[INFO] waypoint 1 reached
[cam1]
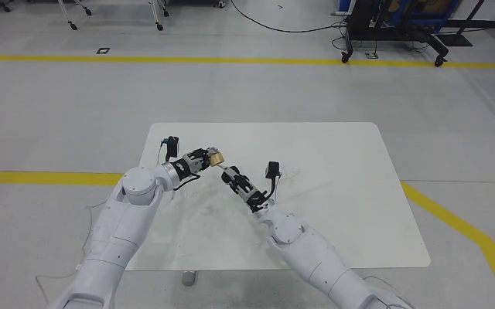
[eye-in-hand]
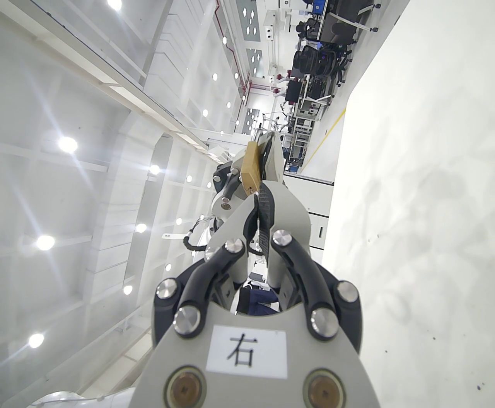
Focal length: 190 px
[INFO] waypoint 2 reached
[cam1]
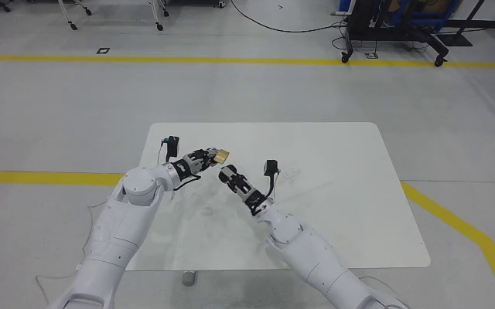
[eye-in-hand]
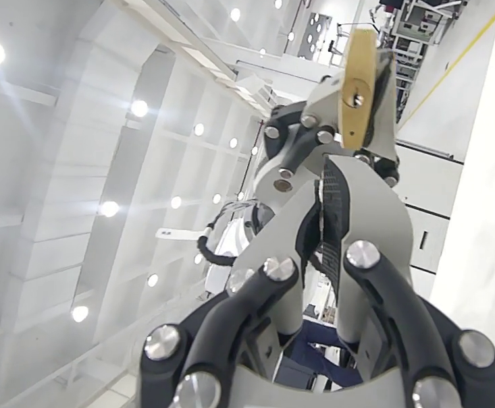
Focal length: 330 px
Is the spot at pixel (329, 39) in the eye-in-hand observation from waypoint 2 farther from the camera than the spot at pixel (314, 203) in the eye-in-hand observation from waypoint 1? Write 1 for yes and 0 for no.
1
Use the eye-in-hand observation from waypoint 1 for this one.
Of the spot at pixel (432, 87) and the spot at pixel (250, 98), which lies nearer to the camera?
The spot at pixel (432, 87).
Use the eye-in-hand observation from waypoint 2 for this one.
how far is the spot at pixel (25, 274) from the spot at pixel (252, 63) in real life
Roughly 4.14 m.
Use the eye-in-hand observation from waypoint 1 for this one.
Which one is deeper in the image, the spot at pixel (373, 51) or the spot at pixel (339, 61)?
The spot at pixel (339, 61).
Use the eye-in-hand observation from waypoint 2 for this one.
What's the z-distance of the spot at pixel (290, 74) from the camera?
Roughly 5.08 m.
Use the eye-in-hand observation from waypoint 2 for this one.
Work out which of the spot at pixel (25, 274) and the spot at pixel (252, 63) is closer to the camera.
The spot at pixel (25, 274).
